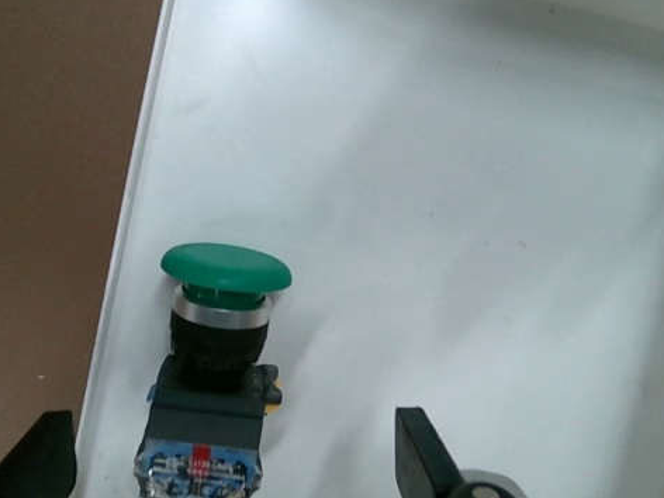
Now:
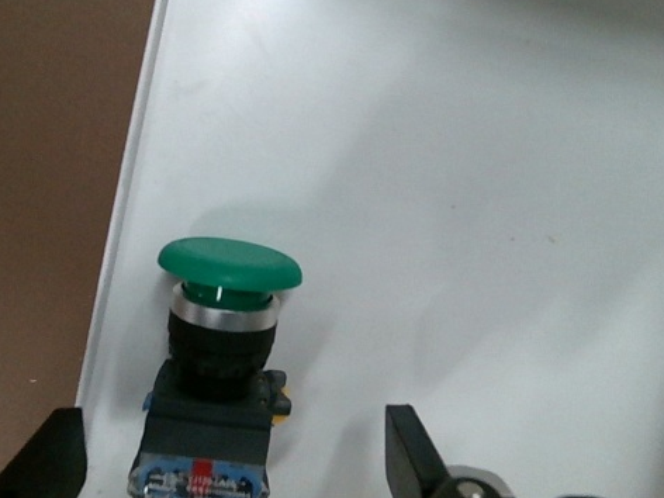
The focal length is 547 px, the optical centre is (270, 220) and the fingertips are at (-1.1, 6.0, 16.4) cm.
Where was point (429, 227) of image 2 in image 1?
[410, 232]
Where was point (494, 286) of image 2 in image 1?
[472, 285]
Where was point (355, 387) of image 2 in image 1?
[343, 378]
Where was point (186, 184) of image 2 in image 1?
[186, 194]
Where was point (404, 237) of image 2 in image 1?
[387, 241]
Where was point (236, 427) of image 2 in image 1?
[232, 415]
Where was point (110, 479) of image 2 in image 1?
[117, 464]
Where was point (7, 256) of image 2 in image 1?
[17, 259]
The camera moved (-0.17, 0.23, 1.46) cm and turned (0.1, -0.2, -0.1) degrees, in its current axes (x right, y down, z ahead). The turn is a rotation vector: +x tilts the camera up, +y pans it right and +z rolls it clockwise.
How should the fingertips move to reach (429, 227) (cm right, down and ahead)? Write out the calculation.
Match in image 1: (410, 232)
Lens distortion: small
Without the rotation = (410, 232) rotated by (-0.1, 0.2, 0.1) degrees = (412, 233)
Parallax in x = 412 - 429 = -17 px
Pixels from centre = 412 - 270 = 142 px
Depth = (focal length * move right - pixels from centre * move ahead) / parallax = (547 * (-0.17) - 142 * 1.46) / (-17) = (-92.99 - 207.32) / (-17) = -300.31 / (-17) = 17.7 cm
Right of the camera = (x - centre x) * depth / focal length = (429 - 270) * 17.7 / 547 = 5.1 cm
Down from the camera = (y - centre y) * depth / focal length = (227 - 220) * 17.7 / 547 = 0.2 cm
Offset = (right, down, depth) - fingertips = (5.1, 0.2, 17.7) - (-1.1, 6.0, 16.4) = (6.2, -5.8, 1.3) cm
Between the fingers? no
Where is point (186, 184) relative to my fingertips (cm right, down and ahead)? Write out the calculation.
Match in image 1: (186, 194)
Lens distortion: small, but the parallax is too slight for a reliable depth
Estimated depth ~ 16.2 cm
Right of the camera = (x - centre x) * depth / focal length = (186 - 270) * 16.2 / 547 = -2.5 cm
Down from the camera = (y - centre y) * depth / focal length = (184 - 220) * 16.2 / 547 = -1.1 cm
Offset = (right, down, depth) - fingertips = (-2.5, -1.1, 16.2) - (-1.1, 6.0, 16.4) = (-1.4, -7.1, -0.2) cm
Between the fingers? no
